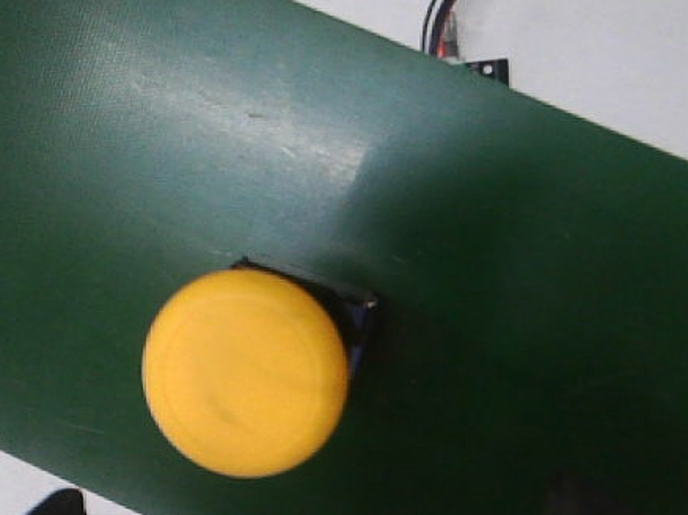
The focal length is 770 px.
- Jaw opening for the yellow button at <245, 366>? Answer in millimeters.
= 38
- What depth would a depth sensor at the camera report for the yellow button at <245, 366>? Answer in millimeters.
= 140
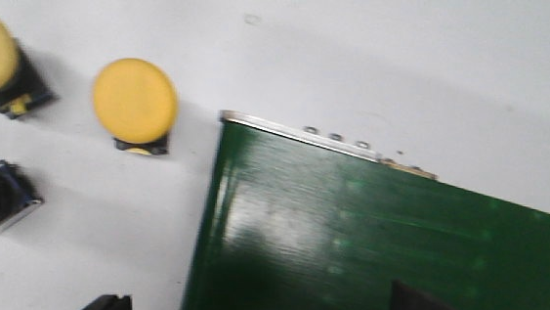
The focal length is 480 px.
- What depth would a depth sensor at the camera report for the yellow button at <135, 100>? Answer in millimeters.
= 224
